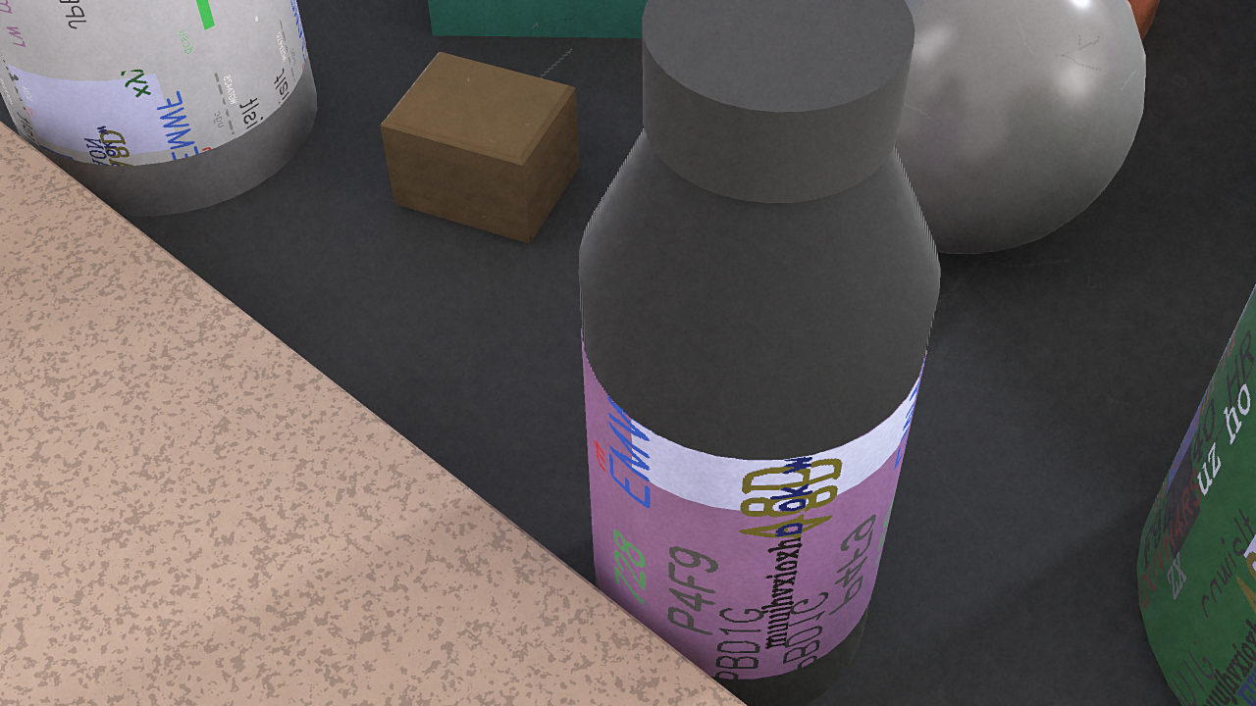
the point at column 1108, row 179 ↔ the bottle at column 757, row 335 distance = 137 mm
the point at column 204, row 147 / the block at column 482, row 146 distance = 62 mm
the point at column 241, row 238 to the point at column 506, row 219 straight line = 58 mm
